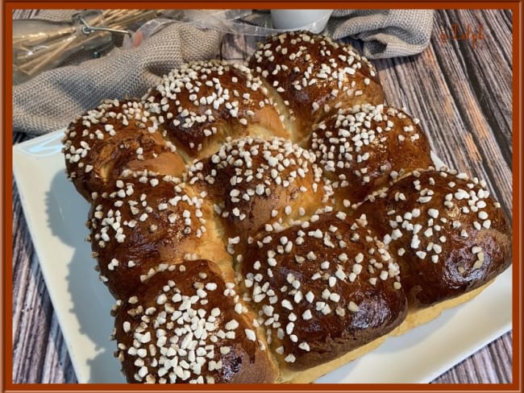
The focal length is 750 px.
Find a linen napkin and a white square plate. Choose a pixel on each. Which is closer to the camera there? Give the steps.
Linen napkin: pixel (180, 48), depth ≈ 64.7 cm
White square plate: pixel (93, 295), depth ≈ 53.0 cm
Depths: 53.0 < 64.7
Answer: white square plate
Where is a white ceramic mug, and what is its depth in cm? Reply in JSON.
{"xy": [301, 19], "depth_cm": 67.4}
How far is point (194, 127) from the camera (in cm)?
53.2
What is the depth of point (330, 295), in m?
0.46
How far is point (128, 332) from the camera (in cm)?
46.0
